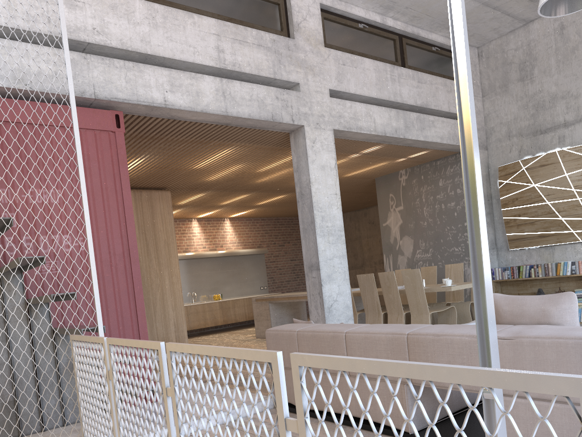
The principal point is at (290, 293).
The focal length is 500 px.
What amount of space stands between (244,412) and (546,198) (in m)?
6.49

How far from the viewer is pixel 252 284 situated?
14930 mm

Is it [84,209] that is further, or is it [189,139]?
[189,139]

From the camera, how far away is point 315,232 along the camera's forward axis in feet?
22.0

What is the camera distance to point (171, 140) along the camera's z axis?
6.68 metres

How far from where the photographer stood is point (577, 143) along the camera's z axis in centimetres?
811

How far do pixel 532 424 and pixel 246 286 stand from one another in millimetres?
12330

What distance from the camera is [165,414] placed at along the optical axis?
249 centimetres

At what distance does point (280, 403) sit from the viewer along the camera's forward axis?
5.49ft

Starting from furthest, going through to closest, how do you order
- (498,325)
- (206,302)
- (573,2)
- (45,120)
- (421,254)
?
(206,302) > (421,254) > (45,120) > (573,2) > (498,325)

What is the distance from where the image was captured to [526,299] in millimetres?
3138

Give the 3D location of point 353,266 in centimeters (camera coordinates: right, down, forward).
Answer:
(212, -92, 1698)

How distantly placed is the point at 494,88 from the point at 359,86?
332cm

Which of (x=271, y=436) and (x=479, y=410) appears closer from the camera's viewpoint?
(x=271, y=436)

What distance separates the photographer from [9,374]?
444 cm

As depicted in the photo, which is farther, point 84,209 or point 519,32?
point 519,32

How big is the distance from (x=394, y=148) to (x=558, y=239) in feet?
10.3

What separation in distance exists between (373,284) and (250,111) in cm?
330

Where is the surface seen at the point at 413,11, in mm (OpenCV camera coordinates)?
(1887, -4348, 7678)

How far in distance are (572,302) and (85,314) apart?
4.22 metres

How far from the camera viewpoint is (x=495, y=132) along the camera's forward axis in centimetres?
918

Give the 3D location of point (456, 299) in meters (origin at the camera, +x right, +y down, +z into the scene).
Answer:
(2.87, 0.10, 8.62)

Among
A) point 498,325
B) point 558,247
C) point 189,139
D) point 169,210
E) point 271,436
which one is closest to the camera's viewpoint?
point 271,436
